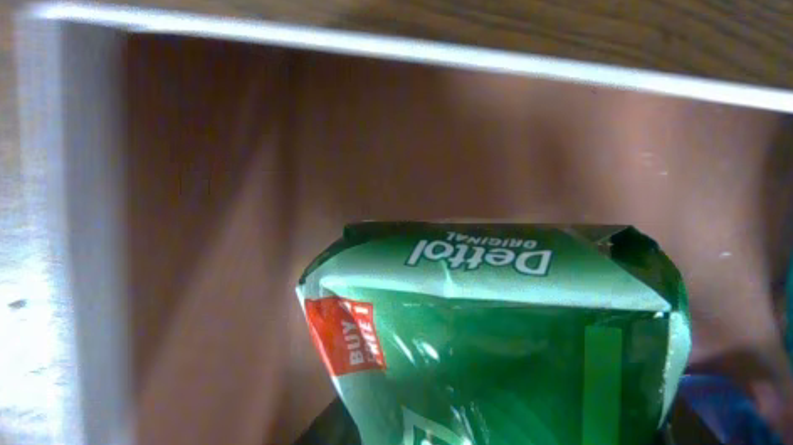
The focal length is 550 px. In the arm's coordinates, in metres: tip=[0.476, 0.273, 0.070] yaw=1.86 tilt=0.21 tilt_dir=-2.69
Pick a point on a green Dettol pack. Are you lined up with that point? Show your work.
Green Dettol pack: at (501, 331)
Where the gripper would land: (481, 266)
Gap right in the picture ~ 0.004 m
Gap up in the picture ~ 0.027 m (as if seen from straight overhead; perspective puts the point's pixel below the landing spot)
Picture right, in the arm's axes = (cos(yaw), sin(yaw)) = (cos(1.86), sin(1.86)) = (-0.285, 0.958)
Picture up, in the arm's axes = (-sin(yaw), cos(yaw)) = (-0.958, -0.285)
Move = gap right * picture right + gap up * picture up = 0.004 * (-0.285, 0.958) + 0.027 * (-0.958, -0.285) = (-0.027, -0.004) m
New position = tip + move = (0.476, 0.273) + (-0.027, -0.004) = (0.449, 0.269) m
Length of the move = sqrt((-0.027)**2 + (-0.004)**2) = 0.027 m
Lined up (within 0.02 m)? 0.027 >= 0.02, so no
